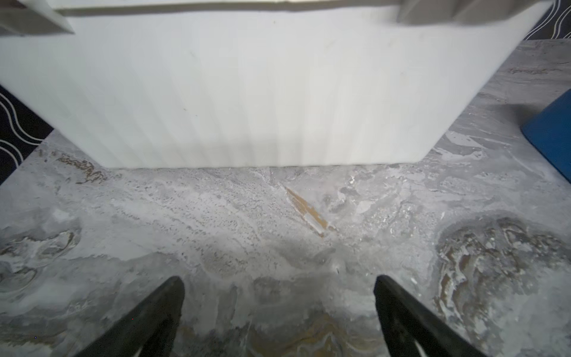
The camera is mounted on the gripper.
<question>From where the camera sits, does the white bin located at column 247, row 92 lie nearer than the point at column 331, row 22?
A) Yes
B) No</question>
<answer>B</answer>
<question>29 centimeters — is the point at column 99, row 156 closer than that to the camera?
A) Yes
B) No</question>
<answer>A</answer>
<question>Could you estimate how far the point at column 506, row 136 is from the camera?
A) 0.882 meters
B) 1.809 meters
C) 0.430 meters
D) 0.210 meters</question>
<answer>D</answer>
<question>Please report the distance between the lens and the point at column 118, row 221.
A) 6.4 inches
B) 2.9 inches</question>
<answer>A</answer>
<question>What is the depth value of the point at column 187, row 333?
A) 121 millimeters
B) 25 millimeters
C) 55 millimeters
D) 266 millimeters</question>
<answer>A</answer>
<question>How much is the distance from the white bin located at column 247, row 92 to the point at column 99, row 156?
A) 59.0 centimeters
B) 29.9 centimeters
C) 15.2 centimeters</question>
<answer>C</answer>
